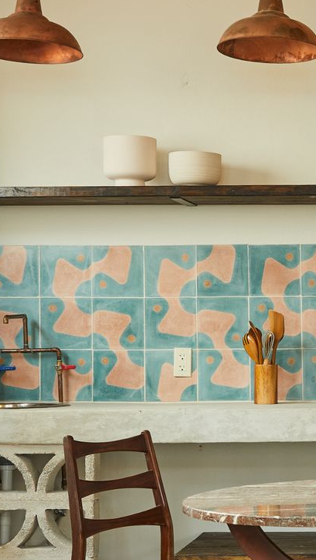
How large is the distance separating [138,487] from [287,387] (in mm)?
1546

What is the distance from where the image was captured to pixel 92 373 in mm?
4597

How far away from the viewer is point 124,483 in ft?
10.1

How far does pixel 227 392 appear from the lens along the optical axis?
14.9 ft

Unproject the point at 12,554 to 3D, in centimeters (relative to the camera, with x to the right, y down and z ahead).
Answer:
(-53, 101, 391)

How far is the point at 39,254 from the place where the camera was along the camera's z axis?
4.66 m

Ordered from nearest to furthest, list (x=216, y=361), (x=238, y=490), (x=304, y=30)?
(x=238, y=490) → (x=304, y=30) → (x=216, y=361)

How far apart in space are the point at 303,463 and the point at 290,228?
988 mm

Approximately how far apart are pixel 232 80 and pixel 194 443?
1.54 m

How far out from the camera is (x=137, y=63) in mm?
4680

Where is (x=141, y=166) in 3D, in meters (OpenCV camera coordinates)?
(-0.07, -0.46, 4.43)

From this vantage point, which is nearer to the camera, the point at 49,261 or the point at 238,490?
the point at 238,490

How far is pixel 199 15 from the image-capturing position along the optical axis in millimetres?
4672

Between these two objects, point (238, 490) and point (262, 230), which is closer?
point (238, 490)

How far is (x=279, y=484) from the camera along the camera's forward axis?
3062mm

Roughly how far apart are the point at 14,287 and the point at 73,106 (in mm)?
812

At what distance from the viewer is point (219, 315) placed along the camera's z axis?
4.58m

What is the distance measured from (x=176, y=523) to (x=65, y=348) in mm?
880

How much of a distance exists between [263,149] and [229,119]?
0.64 feet

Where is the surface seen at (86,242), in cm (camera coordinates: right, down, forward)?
(-30, -16, 465)

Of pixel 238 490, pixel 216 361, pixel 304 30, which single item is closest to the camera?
pixel 238 490

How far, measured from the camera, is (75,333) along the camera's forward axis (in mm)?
4613
